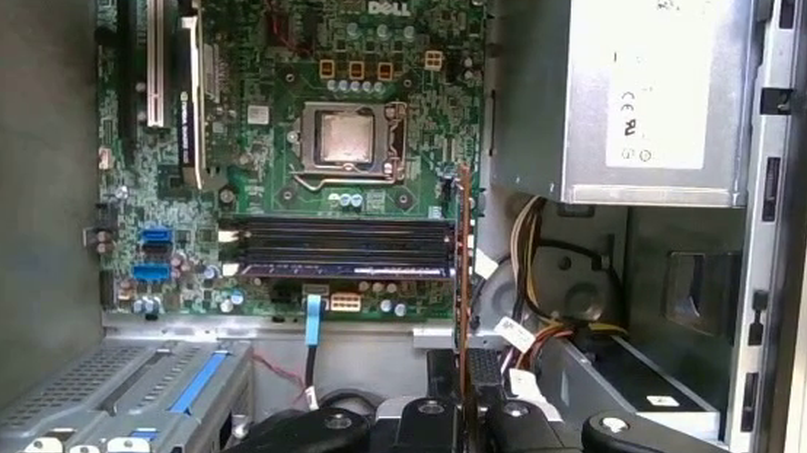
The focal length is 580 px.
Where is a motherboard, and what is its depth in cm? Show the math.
Location: (292, 112)
Opposite edges: (100, 107), (481, 117)
Span in the image = √((481 − 100)² + (117 − 107)²) = 381 px
True span ≈ 24.3 cm
Distance = focal length × true span ÷ span in the image = 580 × 24.3 ÷ 381 = 37.0 cm
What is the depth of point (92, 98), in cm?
35.6
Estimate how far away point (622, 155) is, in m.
0.241
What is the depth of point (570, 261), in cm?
40.0
